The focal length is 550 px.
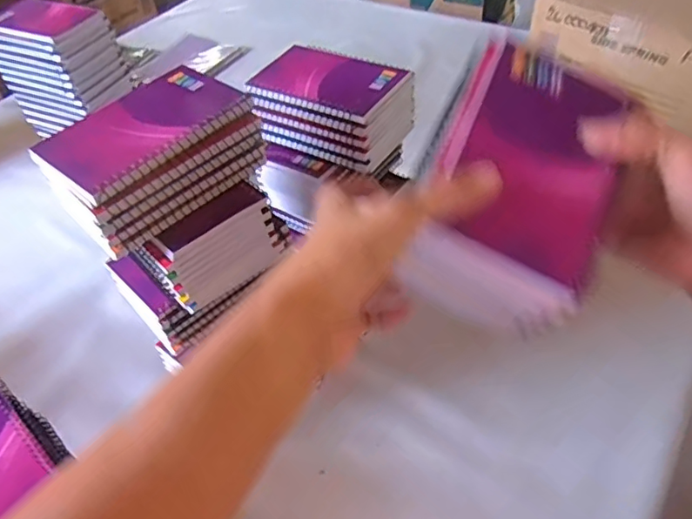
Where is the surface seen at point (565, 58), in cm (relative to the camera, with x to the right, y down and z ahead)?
(29.7, -27.3, 76.4)

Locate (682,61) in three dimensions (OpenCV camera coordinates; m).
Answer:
(0.393, -0.232, 0.665)

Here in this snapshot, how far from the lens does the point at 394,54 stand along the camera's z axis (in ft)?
3.705

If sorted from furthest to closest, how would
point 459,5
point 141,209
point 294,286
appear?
point 459,5 → point 141,209 → point 294,286

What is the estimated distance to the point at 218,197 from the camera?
0.389 metres

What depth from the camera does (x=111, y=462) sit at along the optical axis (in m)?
0.176

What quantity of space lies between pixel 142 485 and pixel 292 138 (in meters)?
0.377

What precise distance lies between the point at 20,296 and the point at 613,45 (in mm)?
828

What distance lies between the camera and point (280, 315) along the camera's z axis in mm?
216

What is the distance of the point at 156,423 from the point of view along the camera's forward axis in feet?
0.608

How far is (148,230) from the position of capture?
0.358 m

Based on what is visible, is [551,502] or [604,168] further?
[551,502]

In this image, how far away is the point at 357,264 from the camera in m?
0.230

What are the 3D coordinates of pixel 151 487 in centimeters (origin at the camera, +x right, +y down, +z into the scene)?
(-6.4, 7.4, 17.7)

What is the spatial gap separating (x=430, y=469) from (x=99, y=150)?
1.323 ft

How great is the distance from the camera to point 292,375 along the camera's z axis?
216 mm

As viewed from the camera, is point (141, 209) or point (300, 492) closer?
point (141, 209)

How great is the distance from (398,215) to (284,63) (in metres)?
0.324

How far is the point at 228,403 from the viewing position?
0.197 m

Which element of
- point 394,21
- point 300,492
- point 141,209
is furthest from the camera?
point 394,21

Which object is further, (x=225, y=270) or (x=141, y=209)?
(x=225, y=270)

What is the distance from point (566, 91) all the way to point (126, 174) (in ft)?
0.841

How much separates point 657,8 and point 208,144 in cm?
64.2
